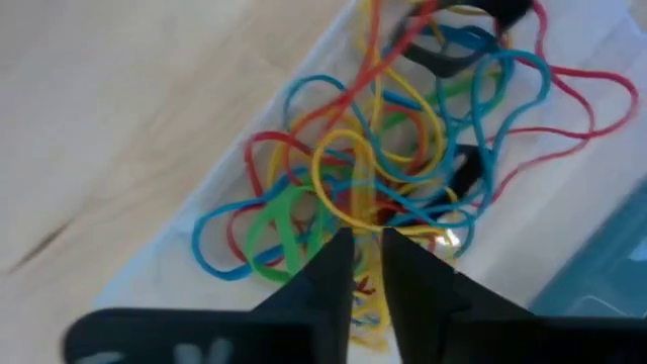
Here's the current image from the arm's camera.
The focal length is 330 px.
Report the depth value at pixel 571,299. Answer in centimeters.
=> 19.6 centimeters
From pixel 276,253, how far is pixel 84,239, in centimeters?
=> 8.3 centimeters
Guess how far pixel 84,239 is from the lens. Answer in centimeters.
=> 14.0 centimeters
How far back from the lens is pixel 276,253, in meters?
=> 0.146 meters
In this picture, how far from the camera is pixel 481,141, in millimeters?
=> 145 millimeters
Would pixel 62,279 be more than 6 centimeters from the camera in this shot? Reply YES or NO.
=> YES
